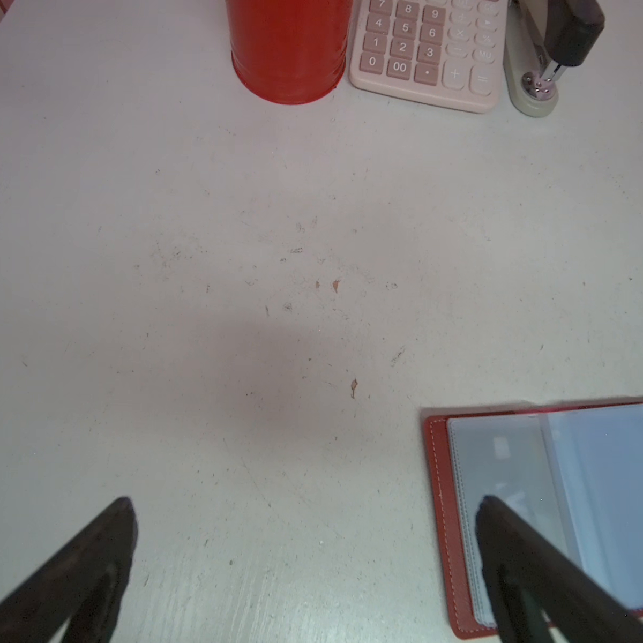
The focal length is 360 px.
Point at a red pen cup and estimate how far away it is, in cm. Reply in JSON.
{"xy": [287, 34], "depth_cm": 23.1}
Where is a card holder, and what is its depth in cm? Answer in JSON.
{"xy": [590, 472], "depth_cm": 20.7}
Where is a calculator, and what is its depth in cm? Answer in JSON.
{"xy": [426, 47], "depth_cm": 27.9}
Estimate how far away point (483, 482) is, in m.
0.201
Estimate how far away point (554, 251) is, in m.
0.256
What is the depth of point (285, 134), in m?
0.270
